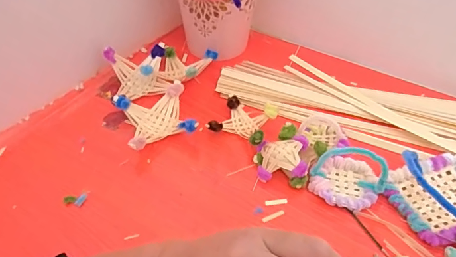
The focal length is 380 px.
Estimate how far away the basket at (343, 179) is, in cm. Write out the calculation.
Edges: (308, 180), (388, 180)
Actual size ≈ 8.1 cm
Size in pixels = 388 - 308 = 80 px
Distance = focal length · actual size / size in pixels = 380 · 8.1 / 80 = 38.5 cm
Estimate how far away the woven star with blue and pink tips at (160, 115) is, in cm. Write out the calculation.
Edges: (128, 145), (197, 122)
Actual size ≈ 8.9 cm
Size in pixels = √((197 - 128)² + (145 - 122)²) = 73 px
Distance = focal length · actual size / size in pixels = 380 · 8.9 / 73 = 46.3 cm
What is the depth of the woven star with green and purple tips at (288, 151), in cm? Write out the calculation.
Edges: (250, 145), (326, 145)
Actual size ≈ 8.5 cm
Size in pixels = 326 - 250 = 76 px
Distance = focal length · actual size / size in pixels = 380 · 8.5 / 76 = 42.5 cm
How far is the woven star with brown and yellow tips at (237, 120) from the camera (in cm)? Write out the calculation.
Edges: (205, 125), (278, 112)
Actual size ≈ 9.0 cm
Size in pixels = √((278 - 205)² + (125 - 112)²) = 74 px
Distance = focal length · actual size / size in pixels = 380 · 9.0 / 74 = 46.2 cm
